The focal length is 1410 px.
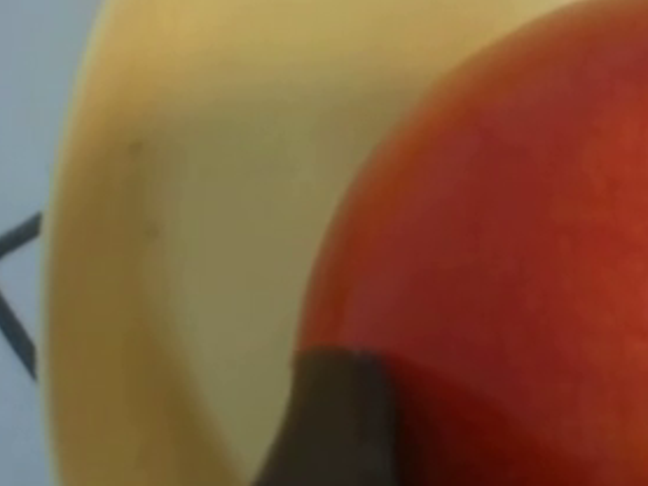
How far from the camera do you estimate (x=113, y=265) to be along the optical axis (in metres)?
0.183

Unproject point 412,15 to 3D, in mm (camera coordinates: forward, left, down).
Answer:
(183, -12, -30)

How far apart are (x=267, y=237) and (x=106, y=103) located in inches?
1.12

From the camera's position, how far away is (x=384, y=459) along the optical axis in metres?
0.091

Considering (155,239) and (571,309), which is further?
(155,239)

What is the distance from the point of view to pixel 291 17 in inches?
7.08

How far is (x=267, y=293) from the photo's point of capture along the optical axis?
19.2cm

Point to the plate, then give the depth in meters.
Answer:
(230,52), 0.181 meters

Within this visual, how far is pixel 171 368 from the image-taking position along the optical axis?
0.619 ft

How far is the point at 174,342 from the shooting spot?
0.188 metres

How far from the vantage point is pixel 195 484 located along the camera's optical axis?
0.628ft

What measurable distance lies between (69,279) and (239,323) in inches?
0.97

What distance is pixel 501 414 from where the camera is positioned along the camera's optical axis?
0.095 meters

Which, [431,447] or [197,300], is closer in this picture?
[431,447]

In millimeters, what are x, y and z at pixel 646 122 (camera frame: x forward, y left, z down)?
(99, -22, -8)

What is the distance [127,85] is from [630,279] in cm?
10.0
